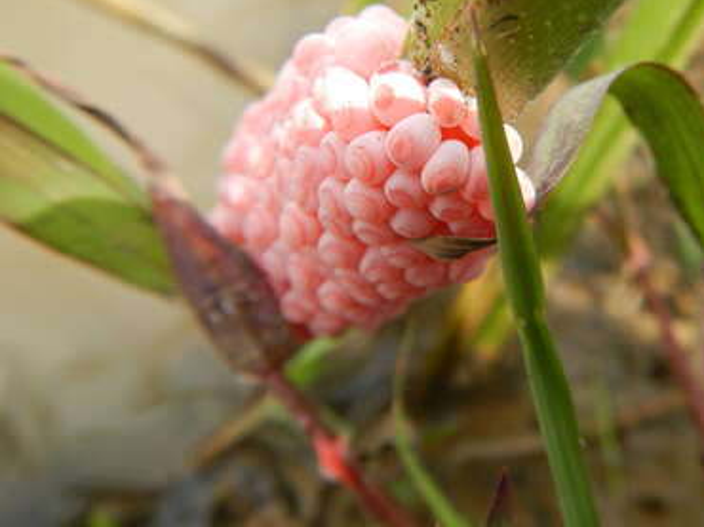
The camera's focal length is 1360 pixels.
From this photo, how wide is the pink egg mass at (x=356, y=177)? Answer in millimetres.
17mm
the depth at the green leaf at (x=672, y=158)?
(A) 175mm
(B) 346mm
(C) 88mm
(C) 88mm
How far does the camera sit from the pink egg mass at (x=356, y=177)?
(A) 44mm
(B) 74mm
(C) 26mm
(B) 74mm
